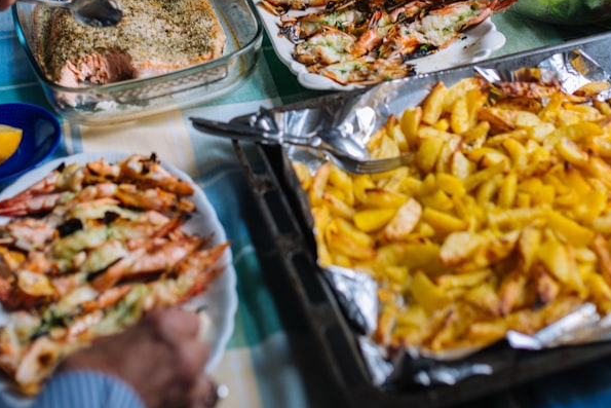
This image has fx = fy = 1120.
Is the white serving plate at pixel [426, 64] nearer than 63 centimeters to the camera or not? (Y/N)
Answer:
N
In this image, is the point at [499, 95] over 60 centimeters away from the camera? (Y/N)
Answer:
Y
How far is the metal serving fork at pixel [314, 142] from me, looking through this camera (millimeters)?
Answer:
Approximately 899 millimeters.
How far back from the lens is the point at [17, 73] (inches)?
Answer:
It's about 41.4 inches away.
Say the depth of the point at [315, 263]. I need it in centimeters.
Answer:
I'd estimate 80.8 centimeters.
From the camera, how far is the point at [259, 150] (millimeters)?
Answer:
About 900 millimeters.
